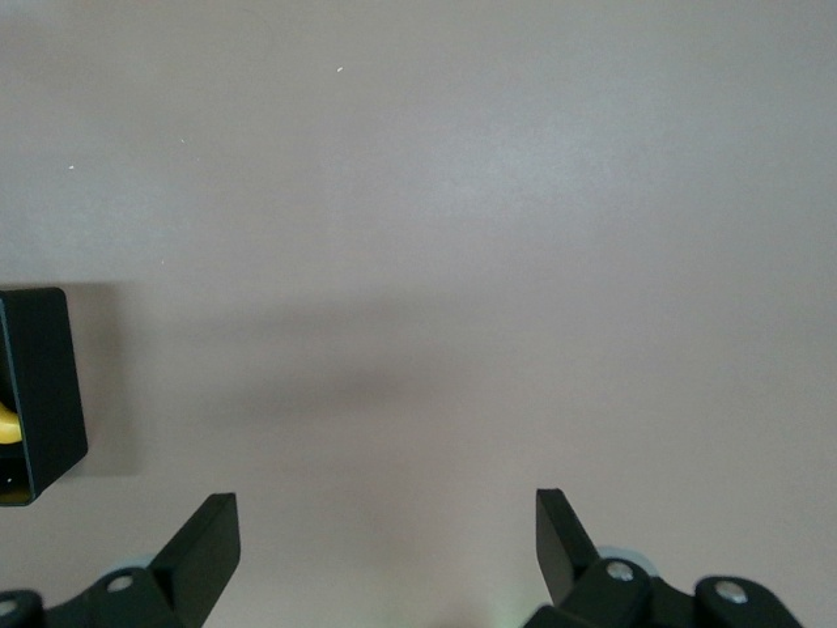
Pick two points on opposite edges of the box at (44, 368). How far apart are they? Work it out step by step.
True size ≈ 22.8 cm
Endpoints: (44, 288), (44, 491)
Size in the image = 491 - 288 = 203 px
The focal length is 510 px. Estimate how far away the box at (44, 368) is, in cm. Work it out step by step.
Distance from the camera = focal length · true size / size in the image = 510 · 22.8 / 203 = 57.3 cm
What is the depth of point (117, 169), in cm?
59.4
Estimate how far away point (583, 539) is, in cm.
11.8
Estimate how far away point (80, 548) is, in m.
0.687
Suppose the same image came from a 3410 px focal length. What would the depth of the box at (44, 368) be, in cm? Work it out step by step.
Distance from the camera = focal length · true size / size in the image = 3410 · 22.8 / 203 = 383.0 cm
